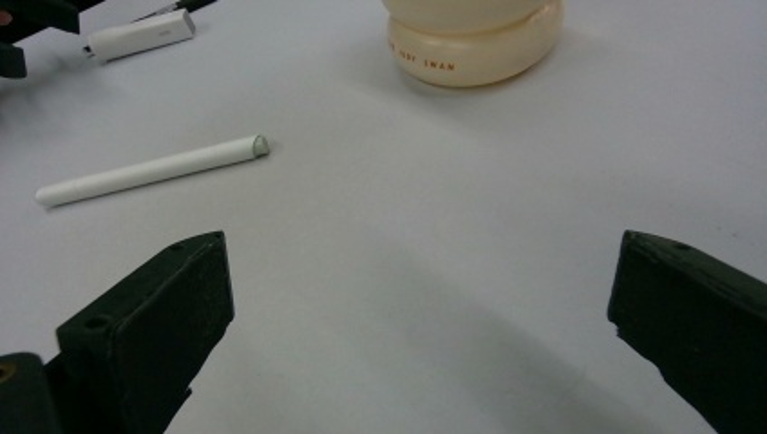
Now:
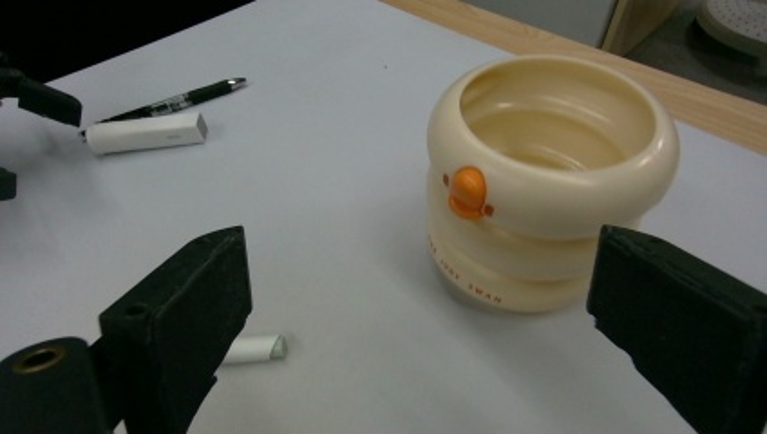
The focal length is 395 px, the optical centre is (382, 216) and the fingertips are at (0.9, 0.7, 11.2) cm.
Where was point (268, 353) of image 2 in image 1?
[251, 150]
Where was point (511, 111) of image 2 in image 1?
out of view
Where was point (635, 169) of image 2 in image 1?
out of view
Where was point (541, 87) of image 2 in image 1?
out of view
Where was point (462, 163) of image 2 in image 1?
out of view
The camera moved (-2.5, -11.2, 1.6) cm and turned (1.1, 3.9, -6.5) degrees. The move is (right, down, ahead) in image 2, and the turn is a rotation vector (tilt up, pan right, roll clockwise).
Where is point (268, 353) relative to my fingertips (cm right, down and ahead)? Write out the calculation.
In image 1: (251, 150)
Lens distortion: small
Without the rotation = (251, 150) rotated by (-1.1, -3.9, 6.5) degrees = (229, 140)
Shift in y = 140 - 353 = -213 px
Pixels from centre = 140 - 216 = -76 px
Depth = (focal length * move down - pixels from centre * move ahead) / shift = (395 * (-11.2) - (-76) * 1.6) / (-213) = (-4424 - (-121.6)) / (-213) = -4302.4 / (-213) = 20.2 cm
Right of the camera = (x - centre x) * depth / focal length = (268 - 382) * 20.2 / 395 = -5.8 cm
Down from the camera = (y - centre y) * depth / focal length = (353 - 216) * 20.2 / 395 = 7.0 cm
From the fingertips = (right, down, depth) - fingertips = (-5.8, 7.0, 20.2) - (0.9, 0.7, 11.2) = (-6.7, 6.3, 9.0) cm
Between the fingers? no
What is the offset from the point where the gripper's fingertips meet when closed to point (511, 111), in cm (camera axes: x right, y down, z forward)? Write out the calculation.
In image 1: out of view, so can't triangulate
Depth ~ 20.2 cm
Right of the camera = (x - centre x) * depth / focal length = (511 - 382) * 20.2 / 395 = 6.6 cm
Down from the camera = (y - centre y) * depth / focal length = (111 - 216) * 20.2 / 395 = -5.4 cm
From the fingertips = (right, down, depth) - fingertips = (6.6, -5.4, 20.2) - (0.9, 0.7, 11.2) = (5.7, -6.1, 9.0) cm
Between the fingers? no
